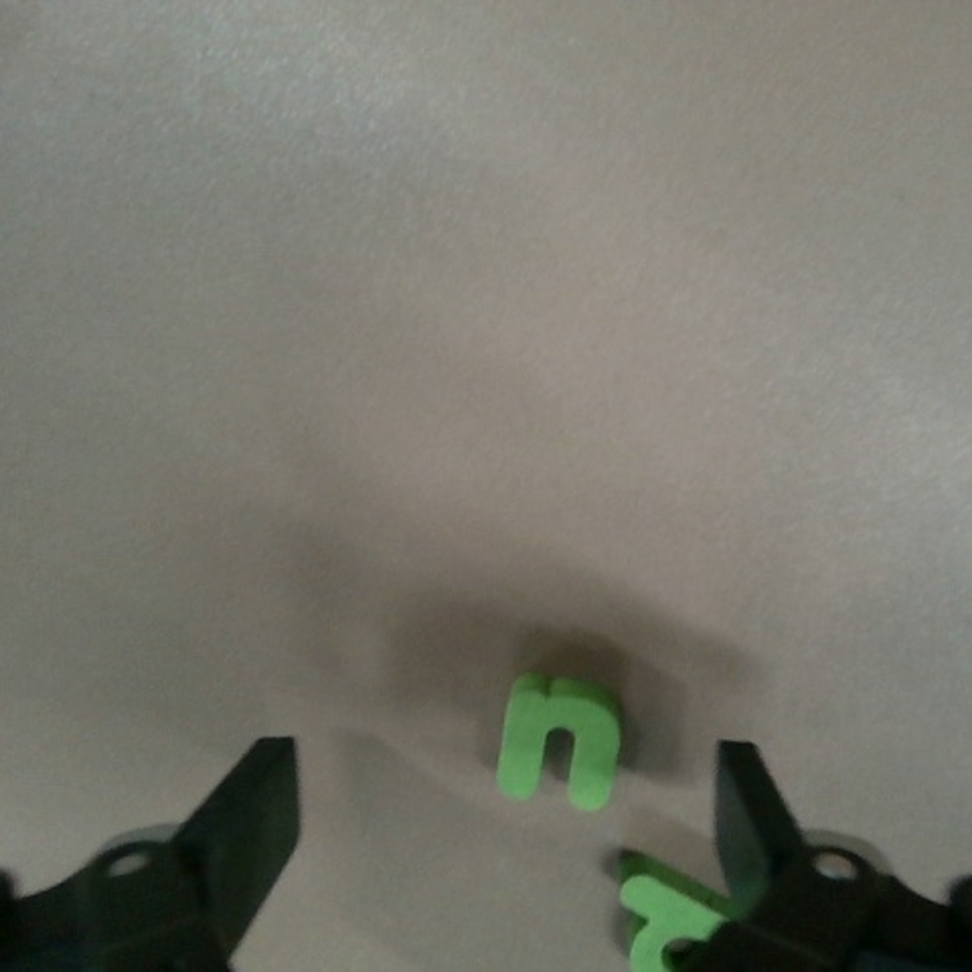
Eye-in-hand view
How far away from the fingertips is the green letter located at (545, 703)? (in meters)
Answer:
roughly 0.026 m
